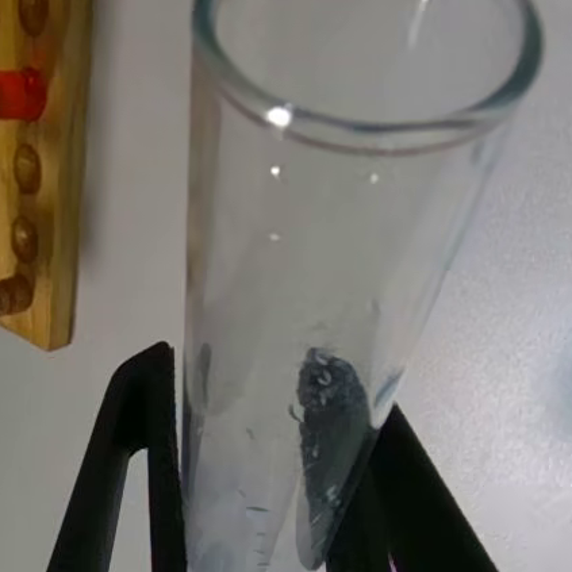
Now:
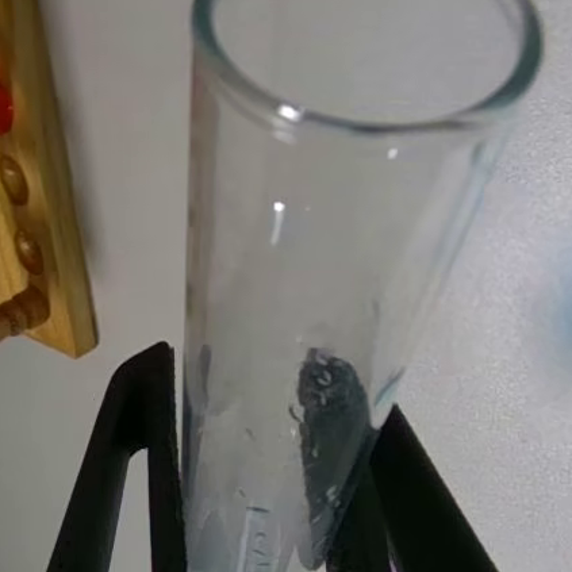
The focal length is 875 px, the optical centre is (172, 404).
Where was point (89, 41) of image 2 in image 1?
[136, 50]
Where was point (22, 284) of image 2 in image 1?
[8, 271]
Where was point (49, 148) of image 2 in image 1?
[71, 142]
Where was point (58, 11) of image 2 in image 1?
[111, 18]
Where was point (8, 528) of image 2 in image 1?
out of view
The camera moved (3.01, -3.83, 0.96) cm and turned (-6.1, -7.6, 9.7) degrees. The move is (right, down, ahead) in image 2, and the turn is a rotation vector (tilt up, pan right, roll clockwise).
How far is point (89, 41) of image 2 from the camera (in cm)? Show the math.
Same point in image 1: (136, 50)
Lens distortion: small
Without the rotation = (136, 50) rotated by (6.1, 7.6, -9.7) degrees = (183, -61)
Shift in y = -61 − 41 = -102 px
Pixels from centre = -61 − 404 = -465 px
Depth = (focal length × move down − pixels from centre × move ahead) ÷ shift = (875 × (-3.83) − (-465) × 0.96) ÷ (-102) = (-3351.25 − (-446.4)) ÷ (-102) = -2904.85 ÷ (-102) = 28.5 cm
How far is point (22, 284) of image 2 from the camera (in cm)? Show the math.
Same point in image 1: (8, 271)
Lens distortion: small
Without the rotation = (8, 271) rotated by (6.1, 7.6, -9.7) degrees = (95, 197)
Shift in y = 197 − 284 = -87 px
Pixels from centre = 197 − 404 = -207 px
Depth = (focal length × move down − pixels from centre × move ahead) ÷ shift = (875 × (-3.83) − (-207) × 0.96) ÷ (-87) = (-3351.25 − (-198.72)) ÷ (-87) = -3152.53 ÷ (-87) = 36.2 cm
